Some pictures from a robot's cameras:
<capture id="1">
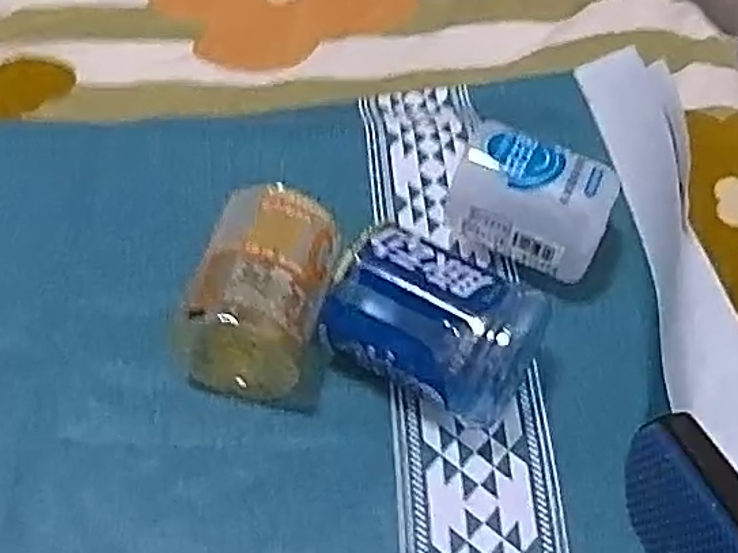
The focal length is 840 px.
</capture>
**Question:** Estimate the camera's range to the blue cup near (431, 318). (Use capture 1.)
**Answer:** Approximately 13.1 inches.

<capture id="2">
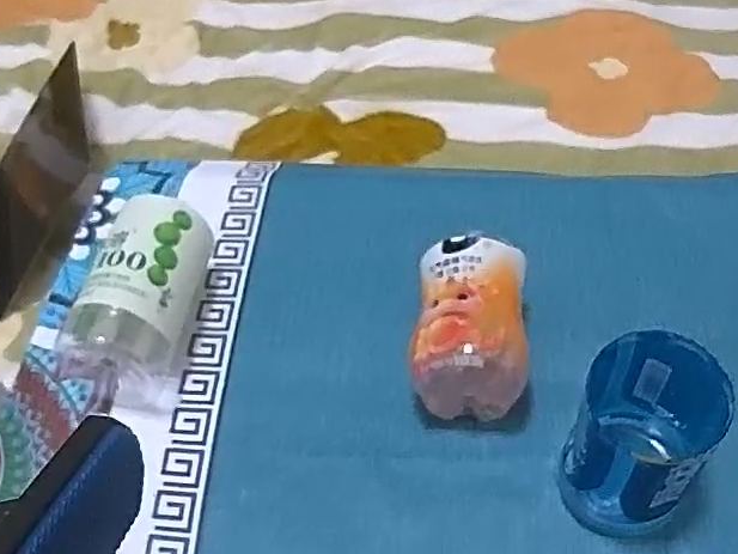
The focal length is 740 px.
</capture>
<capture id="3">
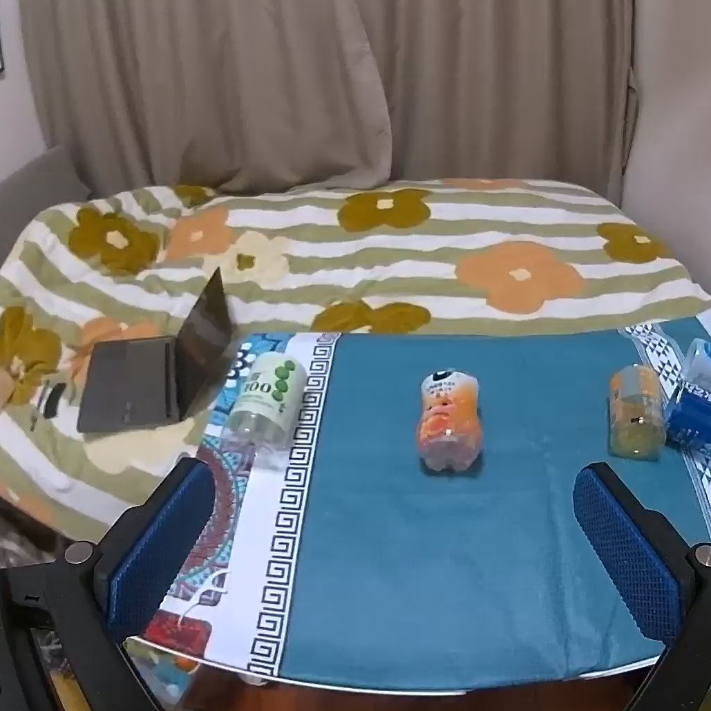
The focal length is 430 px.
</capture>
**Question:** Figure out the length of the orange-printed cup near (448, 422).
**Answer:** Approximately 3.8 inches.

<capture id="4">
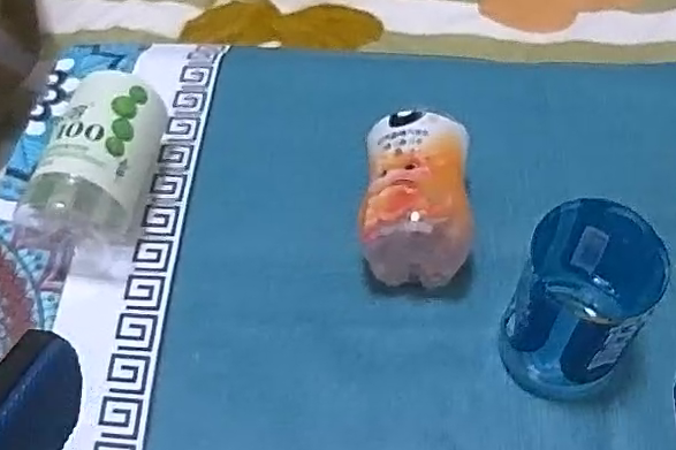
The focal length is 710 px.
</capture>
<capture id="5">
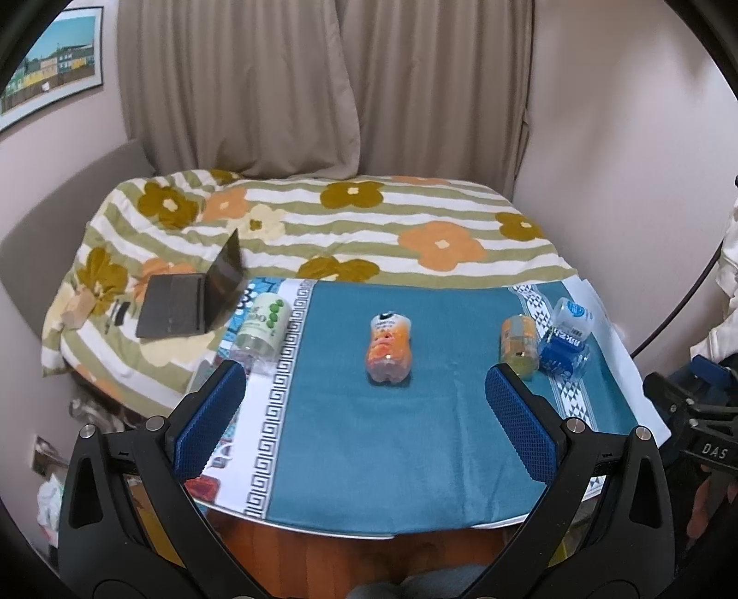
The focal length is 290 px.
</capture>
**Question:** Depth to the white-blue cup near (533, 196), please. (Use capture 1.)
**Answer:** Approximately 14.9 inches.

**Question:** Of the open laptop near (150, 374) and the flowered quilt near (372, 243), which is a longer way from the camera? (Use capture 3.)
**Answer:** The flowered quilt.

